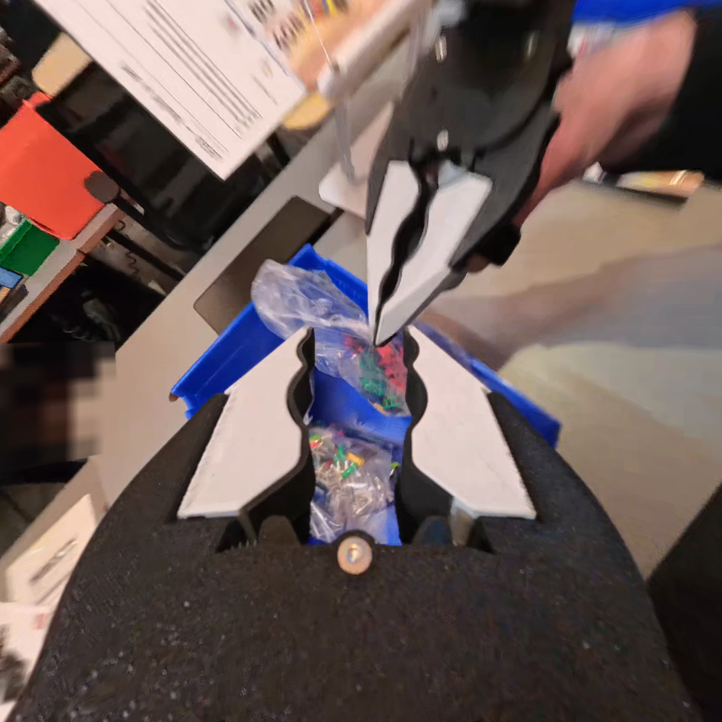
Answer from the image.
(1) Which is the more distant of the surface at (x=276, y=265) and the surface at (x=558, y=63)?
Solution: surface at (x=276, y=265)
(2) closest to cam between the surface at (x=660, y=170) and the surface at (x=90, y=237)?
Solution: surface at (x=660, y=170)
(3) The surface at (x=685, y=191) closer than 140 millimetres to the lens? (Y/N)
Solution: N
